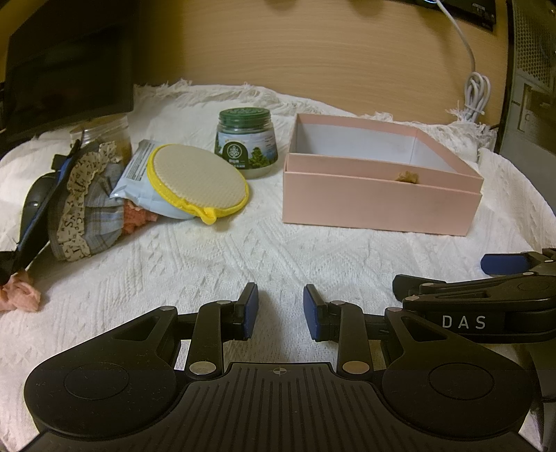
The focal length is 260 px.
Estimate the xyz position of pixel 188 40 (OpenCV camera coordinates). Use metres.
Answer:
(-0.178, -0.380, 0.386)

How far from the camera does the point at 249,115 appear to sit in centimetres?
27.3

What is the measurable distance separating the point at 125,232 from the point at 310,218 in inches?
6.59

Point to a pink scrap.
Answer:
(19, 292)

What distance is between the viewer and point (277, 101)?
380 millimetres

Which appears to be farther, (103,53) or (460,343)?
(103,53)

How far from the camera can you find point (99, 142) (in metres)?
0.198

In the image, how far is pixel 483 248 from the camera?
8.02 inches

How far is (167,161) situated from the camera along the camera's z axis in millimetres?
227

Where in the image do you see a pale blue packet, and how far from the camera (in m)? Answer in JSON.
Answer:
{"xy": [139, 167], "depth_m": 0.225}

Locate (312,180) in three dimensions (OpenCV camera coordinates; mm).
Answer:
(27, -43, 206)

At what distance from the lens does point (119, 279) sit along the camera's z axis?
0.167 meters

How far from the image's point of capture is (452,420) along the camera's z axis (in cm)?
3.6

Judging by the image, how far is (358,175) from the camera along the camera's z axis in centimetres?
20.0

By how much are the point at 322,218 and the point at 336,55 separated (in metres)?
0.312

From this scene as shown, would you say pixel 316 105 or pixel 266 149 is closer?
pixel 266 149

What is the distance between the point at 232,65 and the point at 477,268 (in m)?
0.482

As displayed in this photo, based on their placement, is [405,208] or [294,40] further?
[294,40]

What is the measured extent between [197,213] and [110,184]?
0.297 ft
